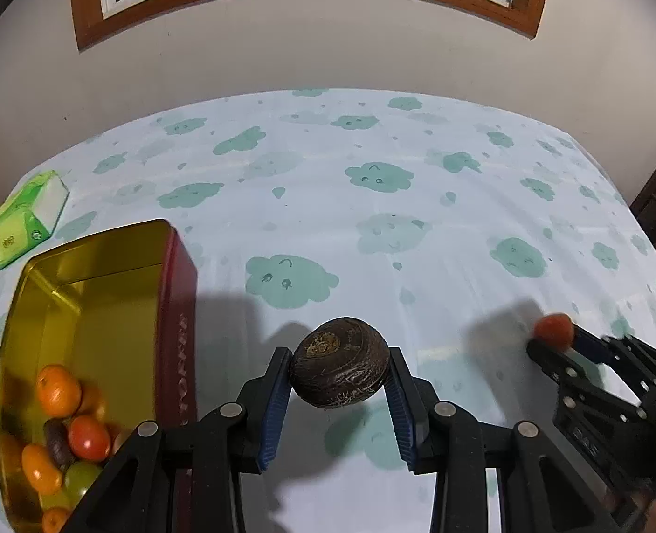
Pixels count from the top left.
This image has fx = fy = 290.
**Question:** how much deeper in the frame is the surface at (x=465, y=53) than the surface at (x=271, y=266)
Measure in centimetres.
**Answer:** 45.6cm

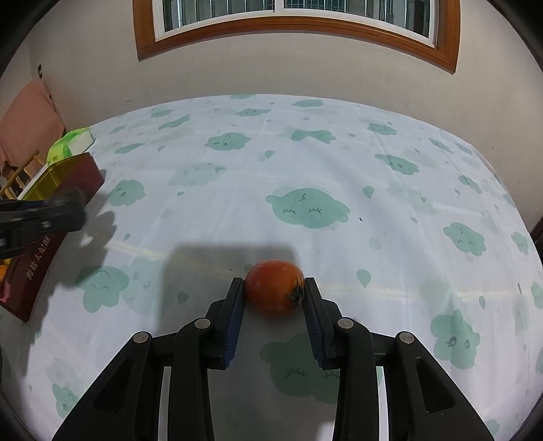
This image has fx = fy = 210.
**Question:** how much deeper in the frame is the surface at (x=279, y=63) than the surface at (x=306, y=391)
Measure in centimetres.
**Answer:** 57.7cm

